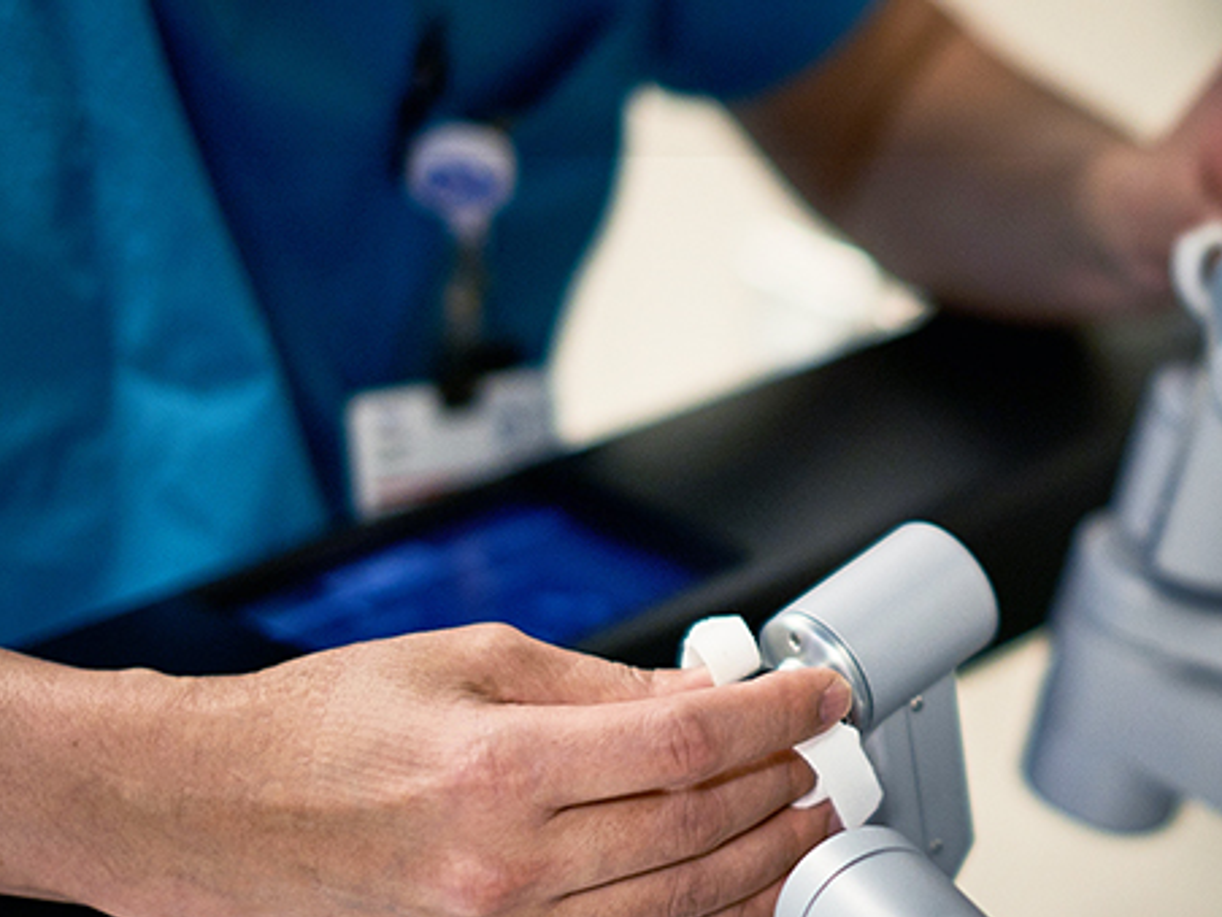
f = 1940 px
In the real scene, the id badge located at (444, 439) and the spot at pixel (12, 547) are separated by 18.5 cm, point to point.
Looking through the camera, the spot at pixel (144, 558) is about 70.8 cm away.
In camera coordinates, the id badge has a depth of 79.1 cm.
